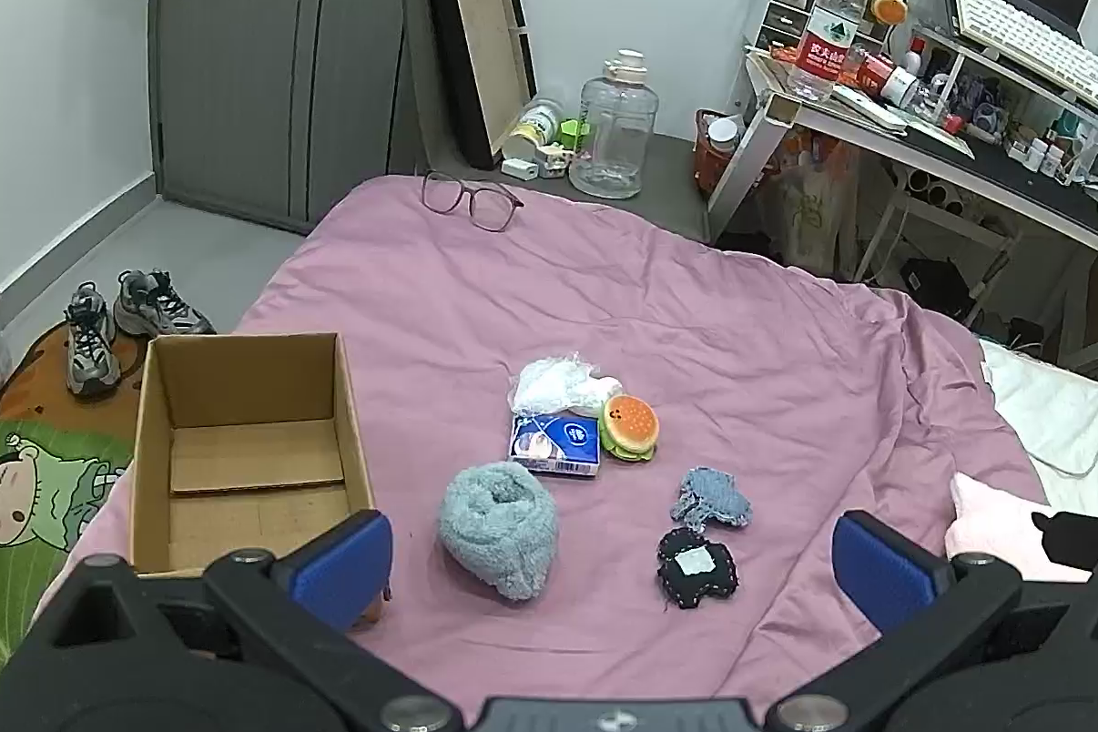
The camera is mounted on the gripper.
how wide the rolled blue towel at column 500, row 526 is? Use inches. I'd say 3.5 in.
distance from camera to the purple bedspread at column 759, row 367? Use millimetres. About 732 mm from the camera.
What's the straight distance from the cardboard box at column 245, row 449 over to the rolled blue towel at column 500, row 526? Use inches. The distance is about 8.9 in.
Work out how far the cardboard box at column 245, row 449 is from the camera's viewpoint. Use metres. The depth is 0.482 m.
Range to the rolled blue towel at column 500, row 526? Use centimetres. Maybe 44.1 cm.
